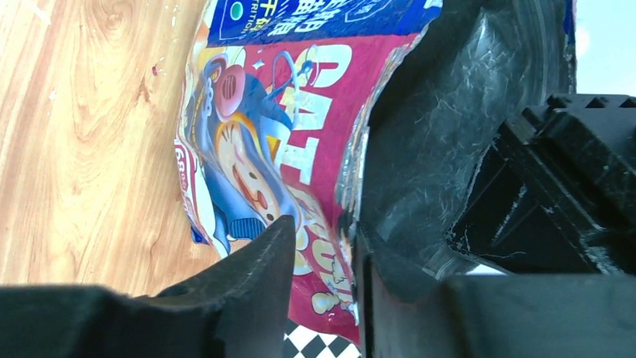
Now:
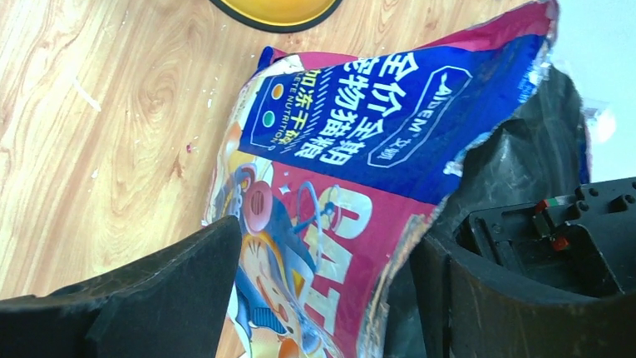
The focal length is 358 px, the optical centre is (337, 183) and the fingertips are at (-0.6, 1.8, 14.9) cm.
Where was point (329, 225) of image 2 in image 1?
[306, 81]
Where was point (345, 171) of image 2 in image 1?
[322, 32]
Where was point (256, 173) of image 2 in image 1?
[227, 60]
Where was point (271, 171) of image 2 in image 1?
[243, 54]
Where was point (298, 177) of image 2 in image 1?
[272, 51]
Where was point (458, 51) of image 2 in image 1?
out of view
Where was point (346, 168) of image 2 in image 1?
[322, 30]
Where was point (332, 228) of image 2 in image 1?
[310, 83]
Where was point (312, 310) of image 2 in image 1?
[287, 168]
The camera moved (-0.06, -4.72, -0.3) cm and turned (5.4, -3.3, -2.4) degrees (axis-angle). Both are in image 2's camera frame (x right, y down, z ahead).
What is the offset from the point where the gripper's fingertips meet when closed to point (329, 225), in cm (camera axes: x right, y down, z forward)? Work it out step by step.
In image 1: (306, 81)
Lens distortion: small
With the camera's turn undone = (306, 81) rotated by (-5.4, 3.3, 2.4) degrees = (331, 116)
Disparity in y = 116 - 225 = -109 px
Pixels from centre = 116 - 183 = -67 px
Depth = (focal length × move down - pixels from centre × move ahead) / disparity = (358 × (-4.72) - (-67) × (-0.3)) / (-109) = (-1689.76 - 20.1) / (-109) = -1709.86 / (-109) = 15.7 cm
Right of the camera = (x - centre x) × depth / focal length = (329 - 337) × 15.7 / 358 = -0.4 cm
Down from the camera = (y - centre y) × depth / focal length = (225 - 183) × 15.7 / 358 = 1.8 cm
Offset = (right, down, depth) - fingertips = (-0.4, 1.8, 15.7) - (-0.6, 1.8, 14.9) = (0.2, 0.0, 0.8) cm
If I closed now, would that point be between the fingertips? yes
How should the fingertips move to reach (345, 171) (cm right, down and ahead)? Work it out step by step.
In image 1: (322, 32)
Lens distortion: small
With the camera's turn undone = (322, 32) rotated by (-5.4, 3.3, 2.4) degrees = (348, 70)
Disparity in y = 70 - 171 = -101 px
Pixels from centre = 70 - 183 = -113 px
Depth = (focal length × move down - pixels from centre × move ahead) / disparity = (358 × (-4.72) - (-113) × (-0.3)) / (-101) = (-1689.76 - 33.9) / (-101) = -1723.66 / (-101) = 17.1 cm
Right of the camera = (x - centre x) × depth / focal length = (345 - 337) × 17.1 / 358 = 0.4 cm
Down from the camera = (y - centre y) × depth / focal length = (171 - 183) × 17.1 / 358 = -0.6 cm
Offset = (right, down, depth) - fingertips = (0.4, -0.6, 17.1) - (-0.6, 1.8, 14.9) = (1.0, -2.4, 2.2) cm
If I closed now, would that point be between the fingertips? no
